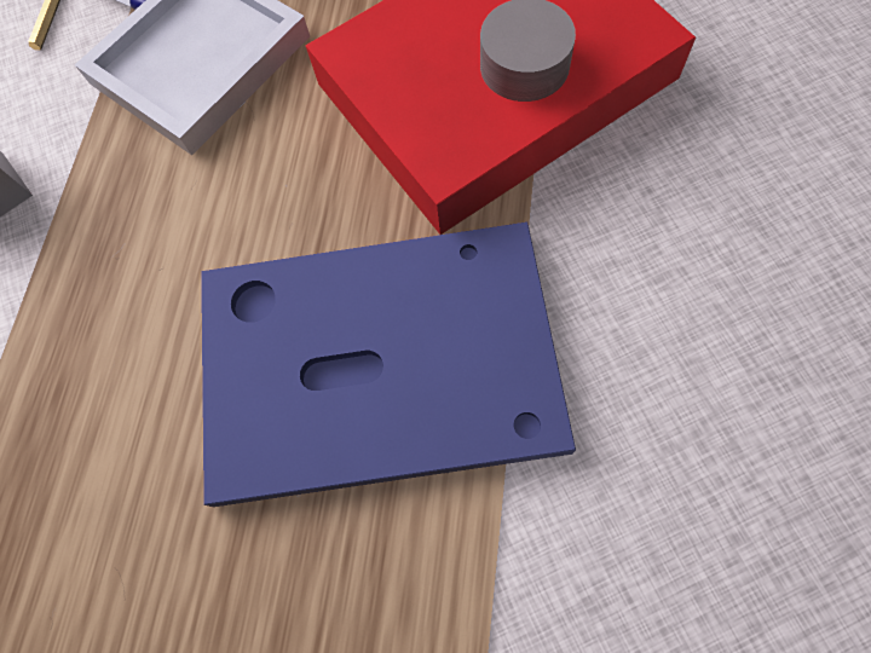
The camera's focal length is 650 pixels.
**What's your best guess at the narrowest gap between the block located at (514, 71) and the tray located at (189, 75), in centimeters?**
2.8 cm

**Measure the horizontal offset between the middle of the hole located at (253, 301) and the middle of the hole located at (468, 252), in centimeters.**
11.3 cm

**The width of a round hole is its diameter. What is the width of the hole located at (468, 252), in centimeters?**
0.9 cm

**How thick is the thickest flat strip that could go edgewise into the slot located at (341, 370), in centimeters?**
1.7 cm

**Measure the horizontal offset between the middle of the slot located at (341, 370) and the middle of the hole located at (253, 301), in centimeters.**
6.0 cm

